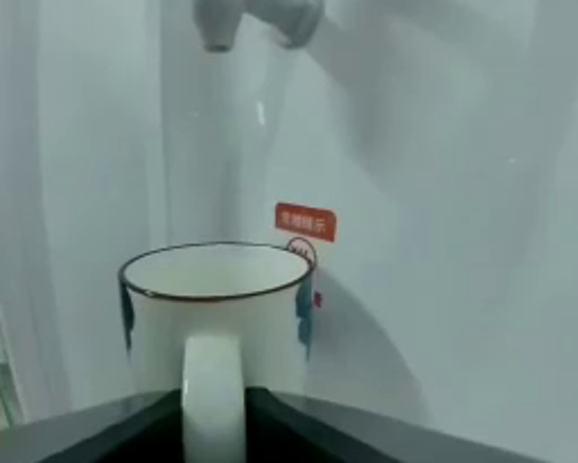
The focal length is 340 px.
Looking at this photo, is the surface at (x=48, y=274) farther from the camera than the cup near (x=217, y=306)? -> yes
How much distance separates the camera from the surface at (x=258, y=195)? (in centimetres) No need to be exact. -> 16cm
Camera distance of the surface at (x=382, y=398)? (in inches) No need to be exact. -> 5in
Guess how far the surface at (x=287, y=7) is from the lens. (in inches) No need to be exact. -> 5in
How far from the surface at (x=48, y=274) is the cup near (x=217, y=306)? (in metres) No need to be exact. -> 0.41m
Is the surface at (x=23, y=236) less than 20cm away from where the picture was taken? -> no
